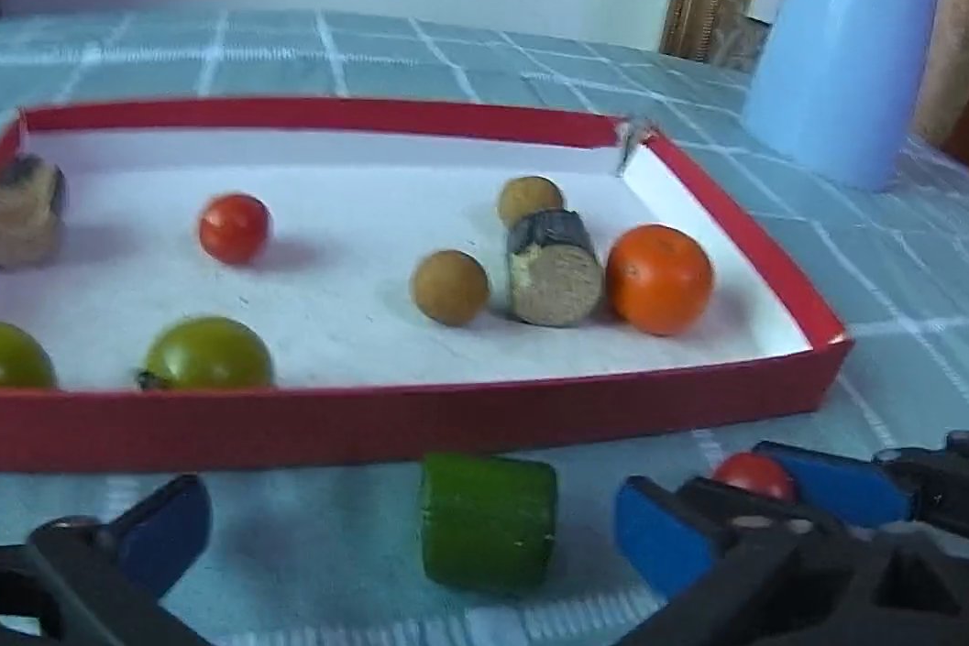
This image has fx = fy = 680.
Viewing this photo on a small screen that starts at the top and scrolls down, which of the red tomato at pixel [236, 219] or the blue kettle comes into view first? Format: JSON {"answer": "the blue kettle"}
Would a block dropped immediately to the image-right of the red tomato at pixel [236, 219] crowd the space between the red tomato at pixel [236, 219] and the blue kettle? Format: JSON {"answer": "yes"}
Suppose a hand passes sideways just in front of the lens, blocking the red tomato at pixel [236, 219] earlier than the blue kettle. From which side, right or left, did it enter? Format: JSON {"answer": "left"}
